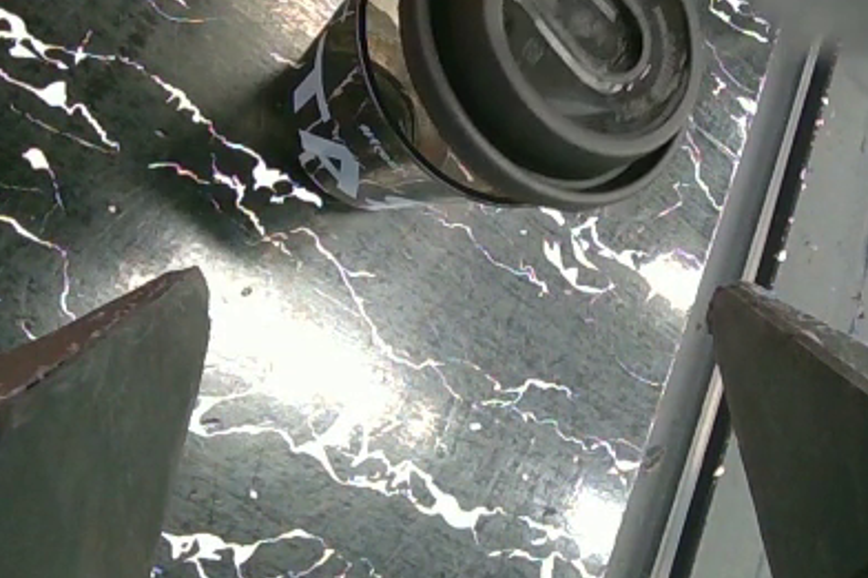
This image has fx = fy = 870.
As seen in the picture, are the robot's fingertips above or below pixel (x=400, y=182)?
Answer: below
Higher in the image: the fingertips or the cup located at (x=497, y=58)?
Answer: the cup located at (x=497, y=58)
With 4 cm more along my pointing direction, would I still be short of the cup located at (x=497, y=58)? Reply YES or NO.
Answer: YES
